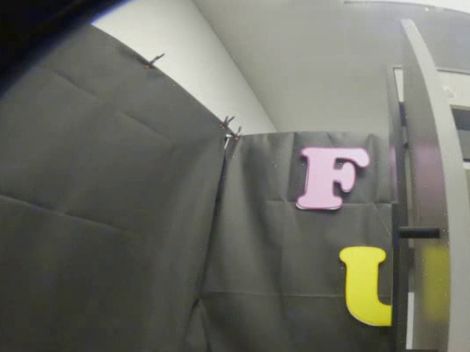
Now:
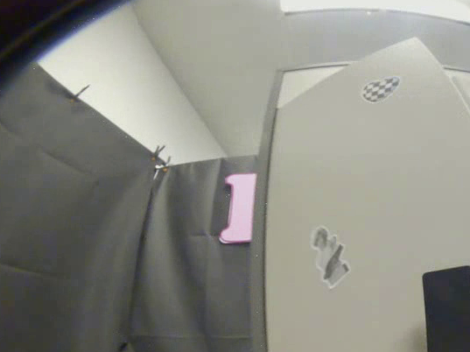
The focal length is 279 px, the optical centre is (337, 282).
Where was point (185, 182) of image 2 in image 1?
[259, 151]
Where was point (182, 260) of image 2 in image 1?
[260, 223]
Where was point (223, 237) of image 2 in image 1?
[300, 203]
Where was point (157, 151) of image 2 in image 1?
[226, 122]
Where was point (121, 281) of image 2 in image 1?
[197, 240]
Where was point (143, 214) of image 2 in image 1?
[217, 178]
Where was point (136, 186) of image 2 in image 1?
[209, 151]
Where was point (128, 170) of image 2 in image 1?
[202, 136]
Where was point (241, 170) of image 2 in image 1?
[314, 144]
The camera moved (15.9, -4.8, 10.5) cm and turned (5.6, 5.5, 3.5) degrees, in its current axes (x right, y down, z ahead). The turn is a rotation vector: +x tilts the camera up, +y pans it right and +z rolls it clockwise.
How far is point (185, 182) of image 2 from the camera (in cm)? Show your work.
Match in image 1: (259, 151)
Lens distortion: too large to triangulate
Depth by eye ≈ 100.0 cm
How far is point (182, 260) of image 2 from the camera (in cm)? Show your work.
Match in image 1: (260, 223)
Lens distortion: too large to triangulate
Depth by eye ≈ 92.6 cm
